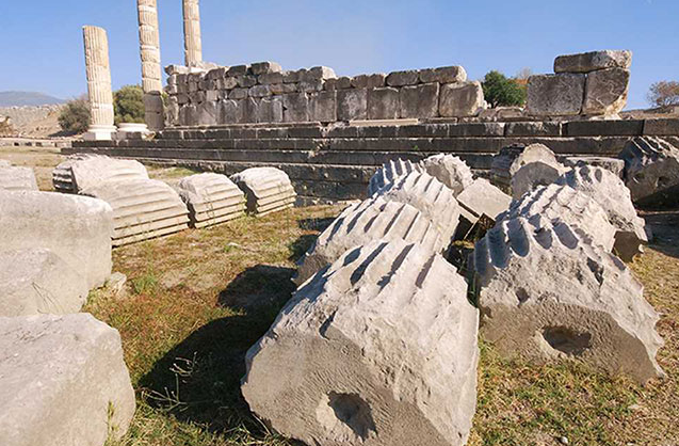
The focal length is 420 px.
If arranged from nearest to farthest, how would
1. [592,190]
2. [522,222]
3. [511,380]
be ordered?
[511,380] → [522,222] → [592,190]

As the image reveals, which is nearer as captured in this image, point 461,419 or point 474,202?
point 461,419

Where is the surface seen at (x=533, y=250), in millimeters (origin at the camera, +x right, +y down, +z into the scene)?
(1030, 143, 2191)

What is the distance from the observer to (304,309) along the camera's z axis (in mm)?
1623

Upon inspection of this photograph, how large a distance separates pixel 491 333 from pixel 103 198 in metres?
3.84

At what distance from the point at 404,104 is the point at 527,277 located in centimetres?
811

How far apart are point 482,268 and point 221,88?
1224 cm

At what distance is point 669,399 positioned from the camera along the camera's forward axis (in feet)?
6.10

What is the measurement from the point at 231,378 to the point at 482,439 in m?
1.21

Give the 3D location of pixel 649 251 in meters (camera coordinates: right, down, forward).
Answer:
(2.92, 0.27, 3.83)

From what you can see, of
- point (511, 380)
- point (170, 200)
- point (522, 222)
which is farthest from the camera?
point (170, 200)

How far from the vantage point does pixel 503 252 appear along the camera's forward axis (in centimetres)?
235

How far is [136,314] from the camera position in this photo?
2914 millimetres

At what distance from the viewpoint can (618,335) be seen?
76.0 inches

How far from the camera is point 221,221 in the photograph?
5.34 meters

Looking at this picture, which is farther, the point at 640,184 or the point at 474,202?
the point at 640,184

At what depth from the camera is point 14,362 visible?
1552 millimetres

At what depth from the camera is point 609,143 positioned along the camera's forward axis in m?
6.22

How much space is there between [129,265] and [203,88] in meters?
10.8

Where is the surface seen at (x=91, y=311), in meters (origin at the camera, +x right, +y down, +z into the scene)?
(-1.65, 0.58, 2.97)

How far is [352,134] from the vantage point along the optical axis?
28.5 ft

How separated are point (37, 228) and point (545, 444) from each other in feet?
10.7
